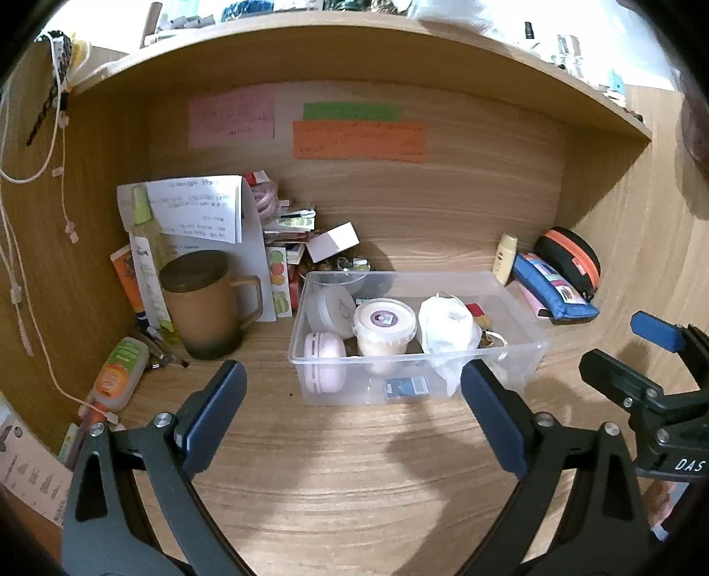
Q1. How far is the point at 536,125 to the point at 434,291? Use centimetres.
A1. About 39 centimetres

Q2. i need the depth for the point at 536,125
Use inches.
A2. About 14 inches

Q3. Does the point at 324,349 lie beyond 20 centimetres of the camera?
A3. Yes

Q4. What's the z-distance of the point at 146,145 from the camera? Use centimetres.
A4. About 31 centimetres

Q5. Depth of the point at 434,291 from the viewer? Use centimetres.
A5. About 38 centimetres

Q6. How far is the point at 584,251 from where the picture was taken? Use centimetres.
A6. About 34 centimetres

